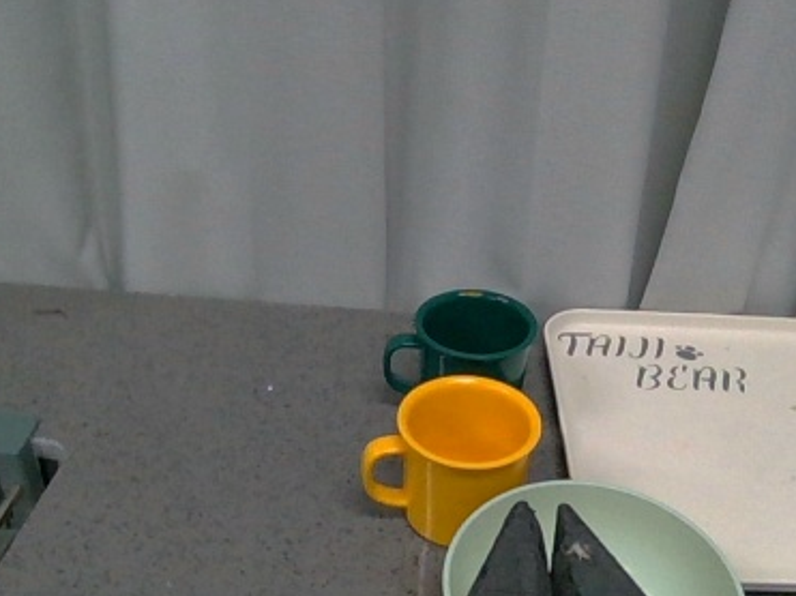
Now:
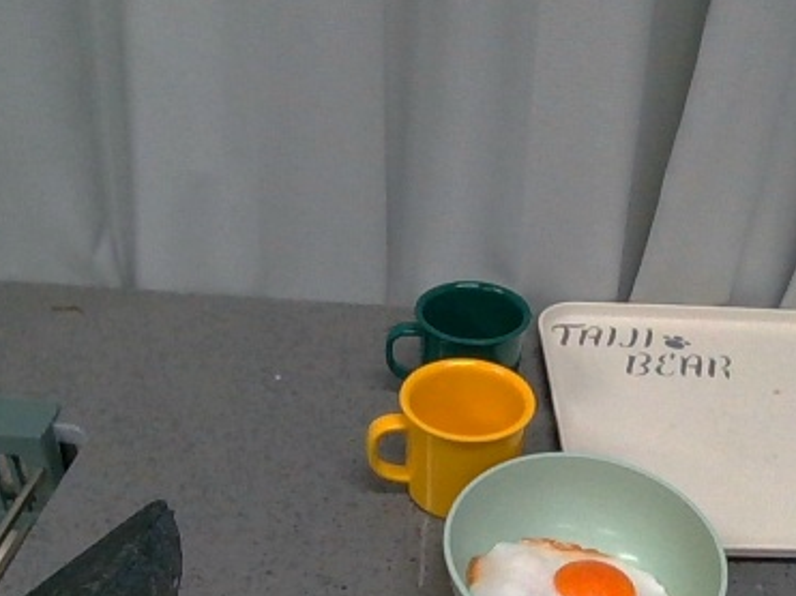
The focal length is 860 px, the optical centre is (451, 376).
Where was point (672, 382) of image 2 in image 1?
[684, 396]
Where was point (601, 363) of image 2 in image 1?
[610, 374]
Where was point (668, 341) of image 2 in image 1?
[680, 352]
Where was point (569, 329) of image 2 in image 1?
[576, 337]
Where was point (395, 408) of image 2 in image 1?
[393, 428]
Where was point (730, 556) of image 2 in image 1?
[748, 591]
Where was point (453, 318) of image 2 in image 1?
[455, 331]
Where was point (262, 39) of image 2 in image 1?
[255, 31]
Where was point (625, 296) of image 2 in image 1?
[635, 303]
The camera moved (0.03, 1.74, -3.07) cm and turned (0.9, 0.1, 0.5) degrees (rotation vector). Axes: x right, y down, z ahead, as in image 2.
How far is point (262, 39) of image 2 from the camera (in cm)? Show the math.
In image 1: (255, 31)
Lens distortion: small
Corrected for the turn = (255, 31) rotated by (-0.9, -0.1, -0.5) degrees = (252, 48)
Parallax in x = 252 - 262 = -10 px
Pixels from centre = 252 - 451 = -199 px
Depth = (focal length * move right - pixels from centre * move ahead) / parallax = (860 * 0.03 - (-199) * (-3.07)) / (-10) = (25.8 - 610.93) / (-10) = -585.13 / (-10) = 58.5 cm
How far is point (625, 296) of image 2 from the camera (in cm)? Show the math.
In image 1: (635, 303)
Lens distortion: small
Corrected for the turn = (635, 303) rotated by (-0.9, -0.1, -0.5) degrees = (633, 315)
Parallax in y = 315 - 296 = 19 px
Pixels from centre = 315 - 376 = -61 px
Depth = (focal length * move down - pixels from centre * move ahead) / parallax = (860 * 1.74 - (-61) * (-3.07)) / 19 = (1496.4 - 187.27) / 19 = 1309.13 / 19 = 68.9 cm
